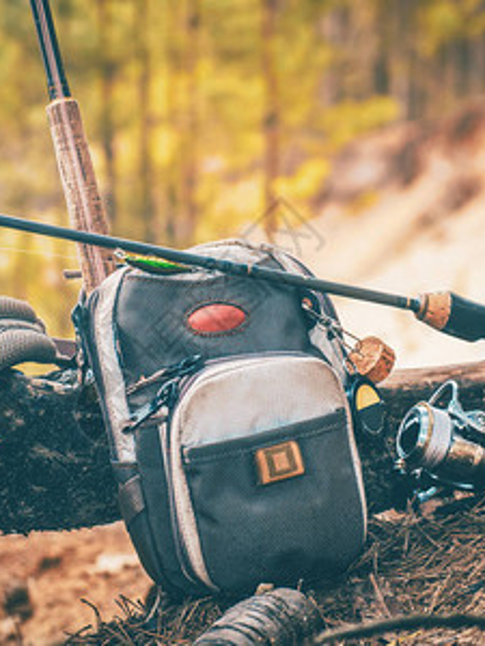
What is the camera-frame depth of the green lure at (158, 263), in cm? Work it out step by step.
Edges: (115, 253), (190, 272)
Physical size across the line of sight ≈ 24.6 cm
Size in pixels = sqrt((190 - 115)^2 + (272 - 253)^2) = 77 px
Focal length ≈ 660 px
Depth = focal length * physical size / size in pixels = 660 * 24.6 / 77 = 210.9 cm
